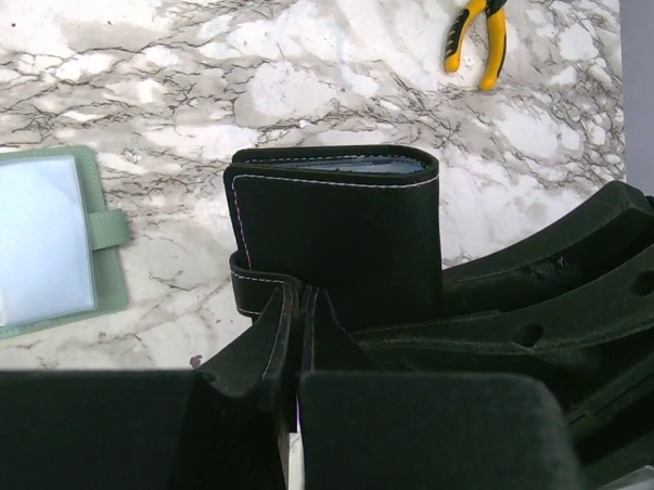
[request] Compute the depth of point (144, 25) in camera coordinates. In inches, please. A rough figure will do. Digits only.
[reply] 11
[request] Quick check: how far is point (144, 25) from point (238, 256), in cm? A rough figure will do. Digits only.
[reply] 21
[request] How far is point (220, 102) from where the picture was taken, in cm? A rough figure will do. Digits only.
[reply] 30
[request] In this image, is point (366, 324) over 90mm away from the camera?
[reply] yes
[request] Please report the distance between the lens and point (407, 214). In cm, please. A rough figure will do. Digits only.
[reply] 12
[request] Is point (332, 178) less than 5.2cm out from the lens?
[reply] no
